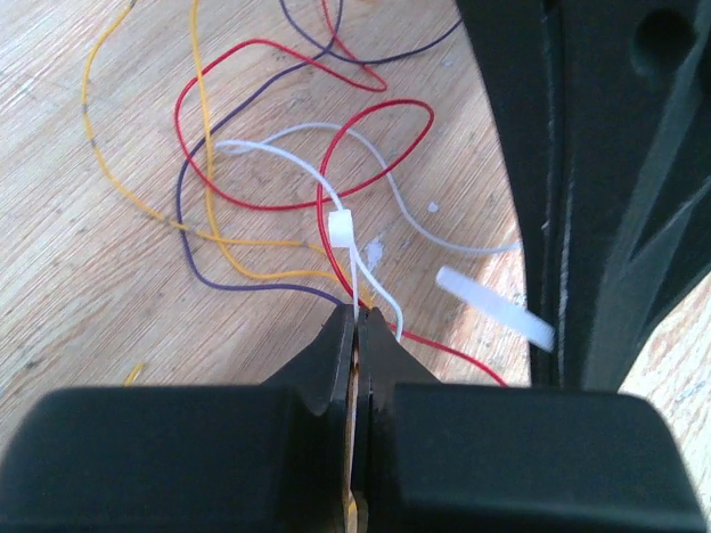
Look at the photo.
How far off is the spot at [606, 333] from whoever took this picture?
Around 9.2 centimetres.
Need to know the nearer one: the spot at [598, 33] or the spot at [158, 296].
The spot at [598, 33].
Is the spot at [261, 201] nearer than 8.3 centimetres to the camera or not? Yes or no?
No.
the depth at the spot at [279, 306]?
Around 18.3 centimetres.
